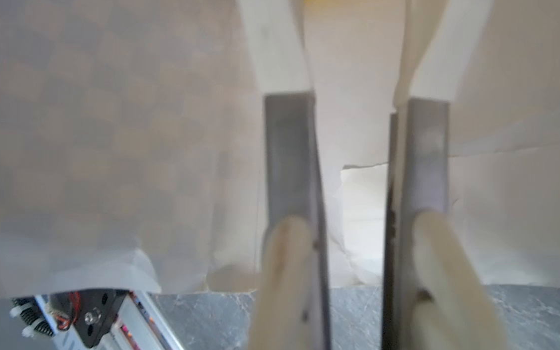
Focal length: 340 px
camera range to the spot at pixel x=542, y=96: 5 in
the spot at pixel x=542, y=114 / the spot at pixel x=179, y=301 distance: 11 in
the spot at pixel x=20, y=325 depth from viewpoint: 18 in
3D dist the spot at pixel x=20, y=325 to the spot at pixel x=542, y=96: 21 in
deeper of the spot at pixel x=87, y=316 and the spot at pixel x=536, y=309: The spot at pixel x=87, y=316
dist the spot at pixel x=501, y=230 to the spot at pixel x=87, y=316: 14 in
